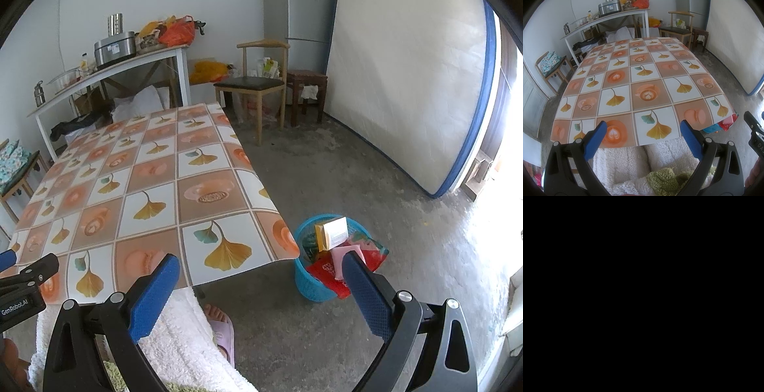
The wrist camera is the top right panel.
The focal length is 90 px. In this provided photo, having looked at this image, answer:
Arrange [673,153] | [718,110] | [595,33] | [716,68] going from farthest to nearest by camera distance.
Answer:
[595,33]
[716,68]
[718,110]
[673,153]

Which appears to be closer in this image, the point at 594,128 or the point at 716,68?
the point at 594,128

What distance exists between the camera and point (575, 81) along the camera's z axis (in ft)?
1.067

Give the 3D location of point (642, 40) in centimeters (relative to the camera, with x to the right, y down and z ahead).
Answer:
(-1.2, -38.0, 54.5)

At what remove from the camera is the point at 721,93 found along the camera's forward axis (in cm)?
22.8

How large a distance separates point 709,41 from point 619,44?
5.939 ft

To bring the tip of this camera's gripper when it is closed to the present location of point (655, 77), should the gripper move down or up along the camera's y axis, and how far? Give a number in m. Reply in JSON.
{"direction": "up", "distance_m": 0.095}

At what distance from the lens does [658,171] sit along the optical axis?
129 mm

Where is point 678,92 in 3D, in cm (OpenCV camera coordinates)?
(9.3, -1.1, 24.5)

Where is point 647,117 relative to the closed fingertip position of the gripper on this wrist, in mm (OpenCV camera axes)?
(8, 13, 78)

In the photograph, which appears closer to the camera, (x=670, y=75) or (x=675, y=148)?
(x=675, y=148)

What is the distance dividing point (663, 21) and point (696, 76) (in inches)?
90.51

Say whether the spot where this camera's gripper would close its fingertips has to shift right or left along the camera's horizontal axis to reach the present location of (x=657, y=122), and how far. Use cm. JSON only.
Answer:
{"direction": "right", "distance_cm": 2.9}

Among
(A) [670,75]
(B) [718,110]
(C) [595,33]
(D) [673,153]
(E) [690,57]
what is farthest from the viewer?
(C) [595,33]

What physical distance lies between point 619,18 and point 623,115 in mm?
2232

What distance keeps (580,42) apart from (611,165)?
1.538 metres

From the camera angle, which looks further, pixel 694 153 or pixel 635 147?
pixel 635 147

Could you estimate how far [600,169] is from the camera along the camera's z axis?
0.147m

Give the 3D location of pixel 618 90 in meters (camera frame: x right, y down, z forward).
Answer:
(-0.078, -0.016, 0.270)

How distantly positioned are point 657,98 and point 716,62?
161.3cm

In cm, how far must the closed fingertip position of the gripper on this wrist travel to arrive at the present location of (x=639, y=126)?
7.5

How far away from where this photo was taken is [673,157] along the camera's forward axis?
168mm

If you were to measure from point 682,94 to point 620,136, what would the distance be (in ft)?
0.626

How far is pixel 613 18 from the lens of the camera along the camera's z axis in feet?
4.849

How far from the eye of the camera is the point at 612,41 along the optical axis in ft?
4.053

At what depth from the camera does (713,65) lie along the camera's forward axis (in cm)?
110.1

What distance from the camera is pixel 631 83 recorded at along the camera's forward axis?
28.4cm
